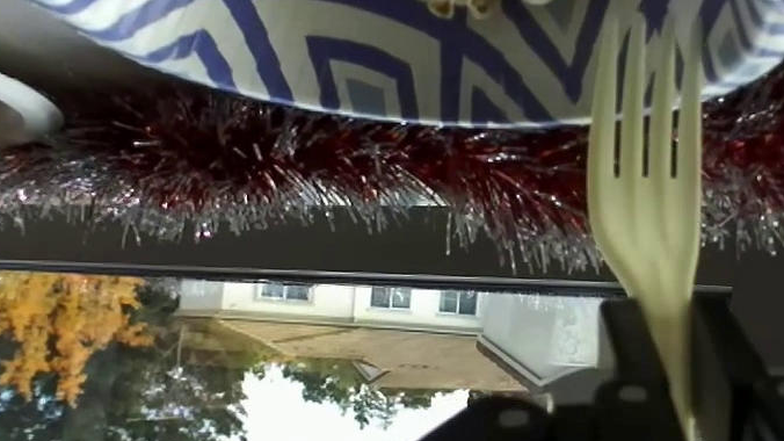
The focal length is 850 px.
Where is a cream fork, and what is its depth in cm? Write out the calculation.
Location: (647, 208)
Edges: (591, 227), (700, 229)
Span in the image = sqrt((700 - 591)^2 + (229 - 227)^2) = 109 px
Real span: about 2.2 cm
Depth = focal length * real span / span in the image = 850 * 2.2 / 109 = 17.2 cm
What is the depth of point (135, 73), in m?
0.333
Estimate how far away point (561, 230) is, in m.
0.303
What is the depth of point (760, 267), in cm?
45.6
